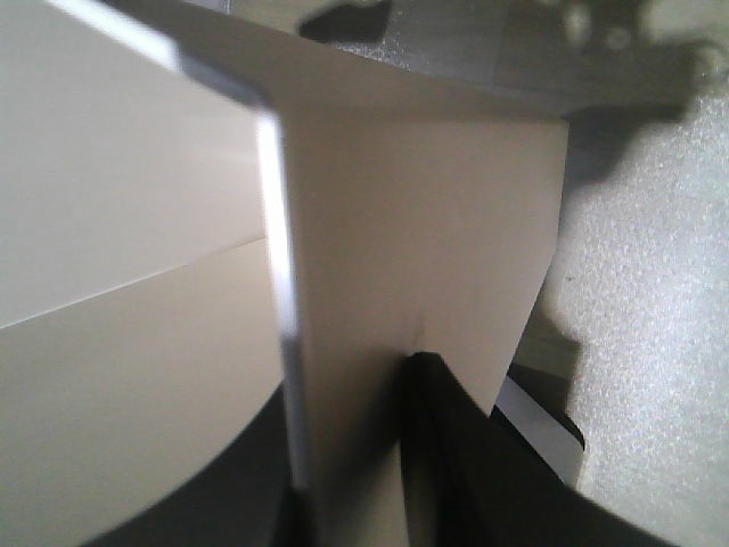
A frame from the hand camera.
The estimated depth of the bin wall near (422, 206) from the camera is 12 cm.
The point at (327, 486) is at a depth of 7 cm.
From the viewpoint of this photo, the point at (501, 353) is 26 cm away.
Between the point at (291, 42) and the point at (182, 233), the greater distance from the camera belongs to the point at (182, 233).
